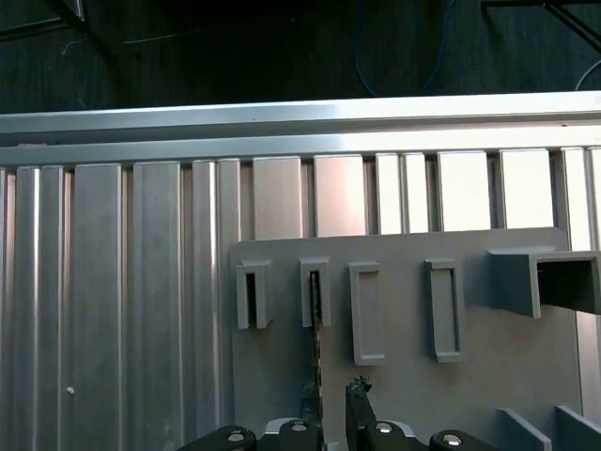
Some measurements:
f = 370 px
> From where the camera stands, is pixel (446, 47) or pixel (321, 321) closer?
Pixel (321, 321).
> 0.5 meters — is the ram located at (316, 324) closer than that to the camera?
Yes.
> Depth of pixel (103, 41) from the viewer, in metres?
1.06 meters.
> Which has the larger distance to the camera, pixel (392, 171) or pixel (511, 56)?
Pixel (511, 56).
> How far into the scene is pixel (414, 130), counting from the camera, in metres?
0.24 meters.
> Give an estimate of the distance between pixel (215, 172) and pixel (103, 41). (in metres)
1.09 meters.
